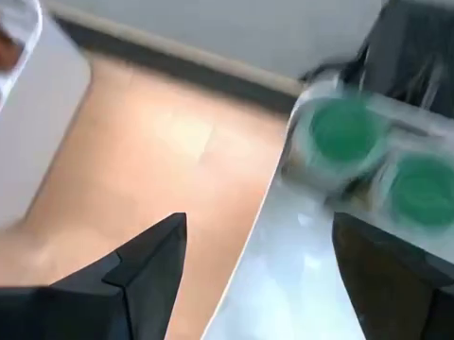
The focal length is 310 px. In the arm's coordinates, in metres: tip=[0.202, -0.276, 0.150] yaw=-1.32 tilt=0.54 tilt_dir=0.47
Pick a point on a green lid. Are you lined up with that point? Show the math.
Green lid: at (430, 197)
Where the gripper would land: (267, 222)
Gap right in the picture ≈ 0.080 m
Gap up in the picture ≈ 0.011 m
Picture right, in the arm's axes = (cos(yaw), sin(yaw)) = (cos(-1.32), sin(-1.32)) = (0.248, -0.969)
Picture up, in the arm's axes = (-sin(yaw), cos(yaw)) = (0.969, 0.248)
Move = gap right × picture right + gap up × picture up = 0.080 × (0.248, -0.969) + 0.011 × (0.969, 0.248) = (0.030, -0.075) m
Goal = tip + move = (0.202, -0.276) + (0.030, -0.075) = (0.232, -0.351) m
Distance to move = √(0.030² + (-0.075)²) = 0.081 m
Lined up (within 0.02 m)? 0.081 ≥ 0.02, so no
